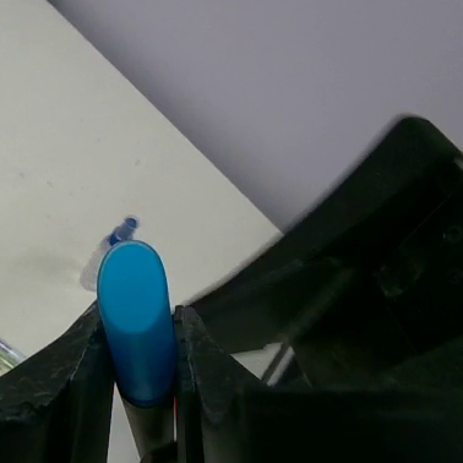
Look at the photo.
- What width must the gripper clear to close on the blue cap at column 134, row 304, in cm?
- About 1.5 centimeters
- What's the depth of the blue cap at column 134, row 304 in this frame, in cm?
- About 10.6 centimeters
